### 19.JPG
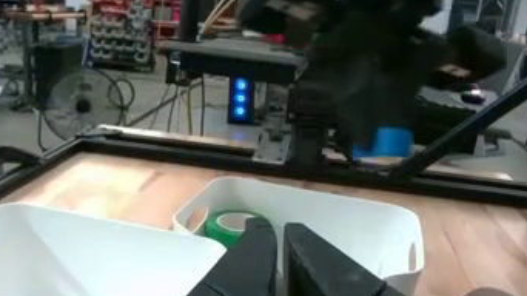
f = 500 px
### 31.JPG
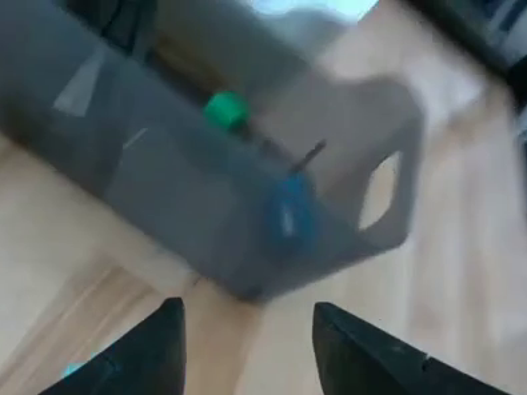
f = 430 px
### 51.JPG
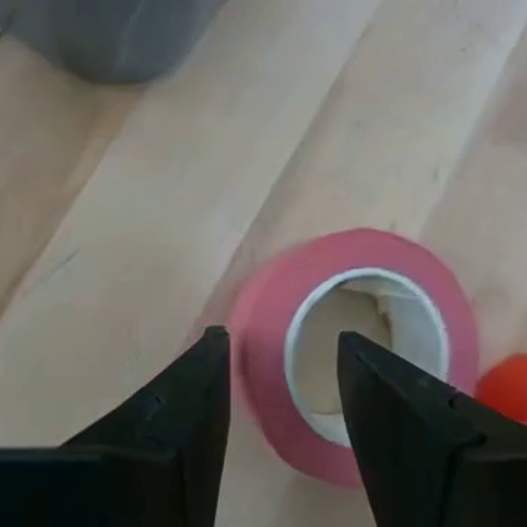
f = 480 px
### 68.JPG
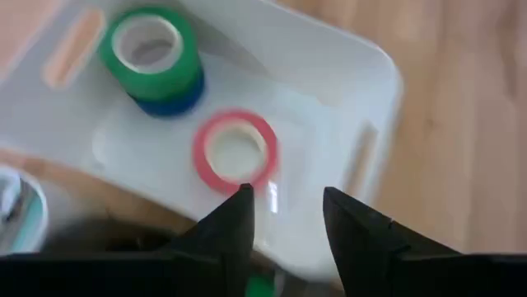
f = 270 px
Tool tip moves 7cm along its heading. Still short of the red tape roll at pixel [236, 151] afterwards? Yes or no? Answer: yes
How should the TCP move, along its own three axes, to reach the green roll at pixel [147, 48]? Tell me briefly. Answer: Move 9.4cm left, 6.0cm up and 10.5cm forward.
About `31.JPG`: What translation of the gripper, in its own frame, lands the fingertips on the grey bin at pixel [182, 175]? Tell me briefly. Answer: Estimate: 2.2cm left, 2.3cm up and 7.3cm forward.
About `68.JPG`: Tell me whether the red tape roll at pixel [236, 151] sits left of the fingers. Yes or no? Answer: yes
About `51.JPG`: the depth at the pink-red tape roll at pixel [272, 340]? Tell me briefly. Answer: Estimated at 11.9cm.
